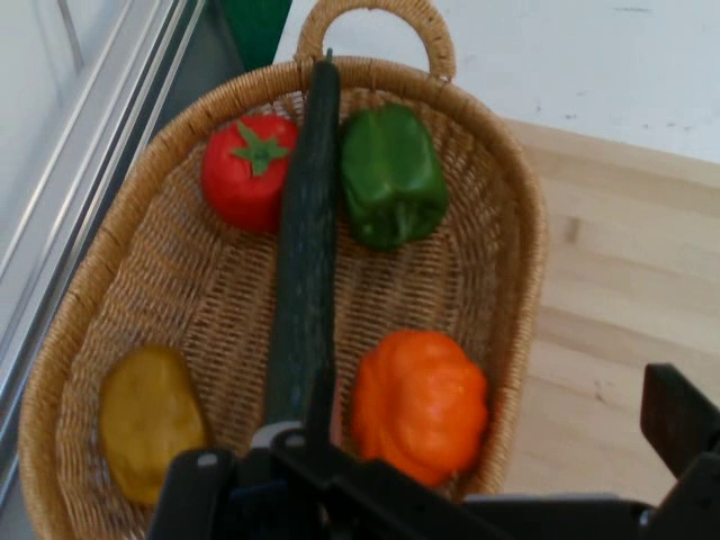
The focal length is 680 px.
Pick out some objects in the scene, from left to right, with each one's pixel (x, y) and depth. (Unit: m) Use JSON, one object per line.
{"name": "yellow potato", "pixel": [151, 413], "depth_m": 0.376}
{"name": "wicker basket", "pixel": [160, 267], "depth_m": 0.456}
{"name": "red tomato", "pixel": [245, 163], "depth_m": 0.427}
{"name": "green cucumber", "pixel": [302, 343], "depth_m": 0.365}
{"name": "green bell pepper", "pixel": [395, 190], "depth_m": 0.410}
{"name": "orange pumpkin", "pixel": [419, 403], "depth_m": 0.345}

